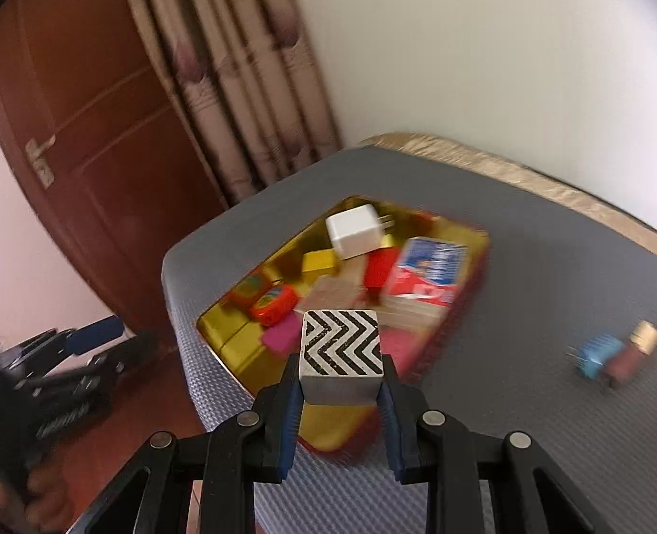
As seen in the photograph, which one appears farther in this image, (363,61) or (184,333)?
(363,61)

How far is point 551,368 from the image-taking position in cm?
18.3

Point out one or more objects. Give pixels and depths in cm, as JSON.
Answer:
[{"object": "black-and-white zigzag cube", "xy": [341, 350], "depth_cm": 10.5}]

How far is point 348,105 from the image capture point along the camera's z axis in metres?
0.75

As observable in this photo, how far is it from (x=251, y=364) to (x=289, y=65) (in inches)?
31.93

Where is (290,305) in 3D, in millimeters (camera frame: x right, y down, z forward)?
(-38, 37, 285)

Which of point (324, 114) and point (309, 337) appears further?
point (324, 114)

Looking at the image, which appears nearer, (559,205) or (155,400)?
(559,205)

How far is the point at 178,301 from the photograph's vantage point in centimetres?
38.9

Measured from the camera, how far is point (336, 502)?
6.38 inches

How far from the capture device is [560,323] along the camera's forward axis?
0.21m

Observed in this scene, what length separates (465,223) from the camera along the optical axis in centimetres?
34.3

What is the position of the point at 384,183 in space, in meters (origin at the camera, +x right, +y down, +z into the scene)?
(0.092, -0.140, 0.469)

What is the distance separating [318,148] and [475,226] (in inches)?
26.18

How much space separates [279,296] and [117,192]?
0.79m

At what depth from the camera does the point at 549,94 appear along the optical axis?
0.30 m

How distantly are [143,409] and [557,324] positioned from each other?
1401 millimetres

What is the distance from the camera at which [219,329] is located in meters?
0.28
